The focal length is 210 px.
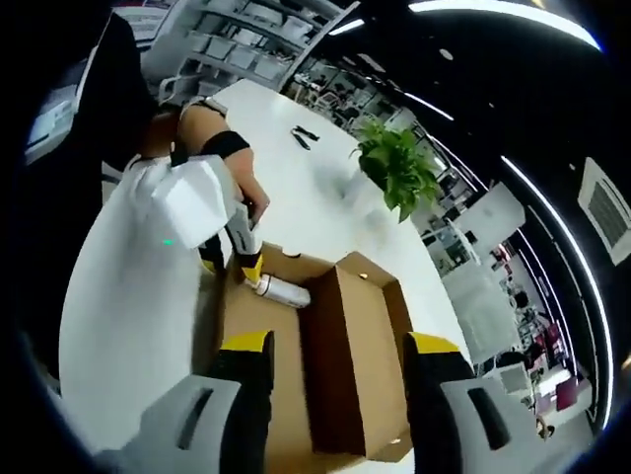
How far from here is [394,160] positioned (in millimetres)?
565

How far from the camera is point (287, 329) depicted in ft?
0.985

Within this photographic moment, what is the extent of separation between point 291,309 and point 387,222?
63.9 cm

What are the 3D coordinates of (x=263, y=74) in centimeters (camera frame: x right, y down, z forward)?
(-72.5, -181.7, 164.4)

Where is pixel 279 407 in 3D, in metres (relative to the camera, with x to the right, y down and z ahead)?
(-0.069, 0.227, 0.210)

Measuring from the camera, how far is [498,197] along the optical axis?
12.725 feet

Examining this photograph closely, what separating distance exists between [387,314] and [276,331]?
20.9 cm

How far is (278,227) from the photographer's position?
0.433 meters

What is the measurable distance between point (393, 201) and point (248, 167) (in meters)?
0.498

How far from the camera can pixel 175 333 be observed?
0.190 m

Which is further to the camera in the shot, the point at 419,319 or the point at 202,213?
the point at 419,319

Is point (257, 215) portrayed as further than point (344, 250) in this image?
No

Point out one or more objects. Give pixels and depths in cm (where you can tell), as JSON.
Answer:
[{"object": "brown cardboard shoe box", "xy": [387, 296], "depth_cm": 39.1}, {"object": "green potted plant", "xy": [399, 169], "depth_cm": 57.0}, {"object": "white table", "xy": [127, 296]}]

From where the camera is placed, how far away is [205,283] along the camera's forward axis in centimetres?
26.0

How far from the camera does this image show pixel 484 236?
4144mm

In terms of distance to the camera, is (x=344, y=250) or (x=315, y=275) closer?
(x=315, y=275)

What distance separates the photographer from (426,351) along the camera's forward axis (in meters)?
0.080

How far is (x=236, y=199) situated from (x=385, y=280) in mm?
310
